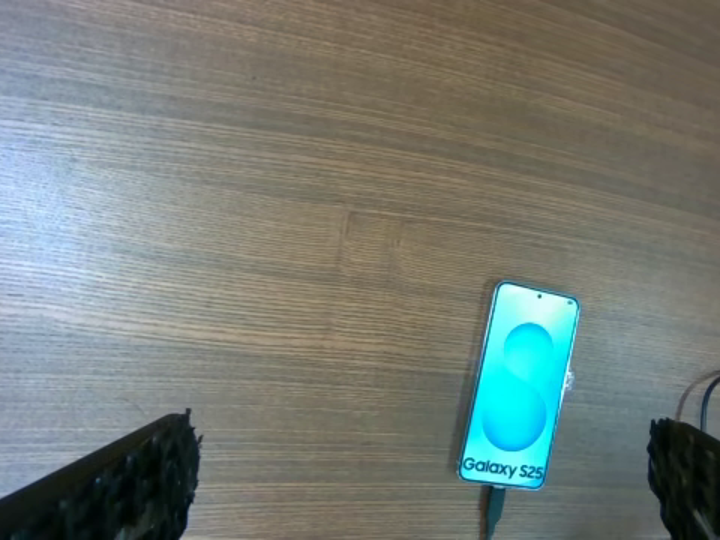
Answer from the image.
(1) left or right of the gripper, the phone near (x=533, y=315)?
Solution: right
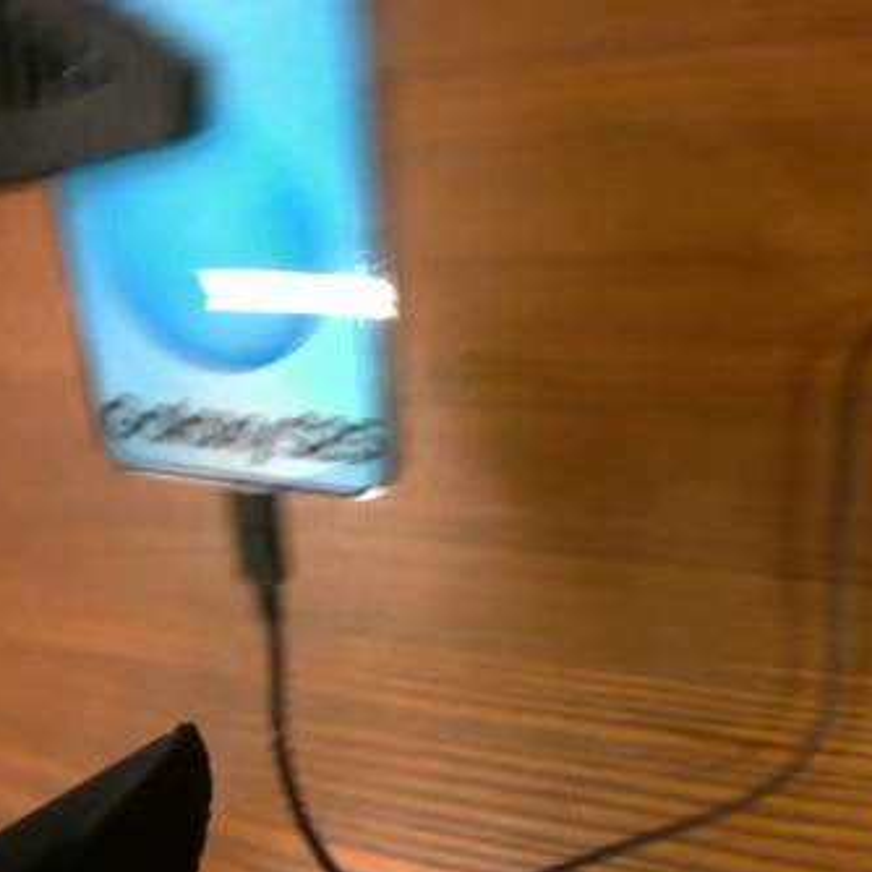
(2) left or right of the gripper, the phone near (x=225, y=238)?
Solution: left
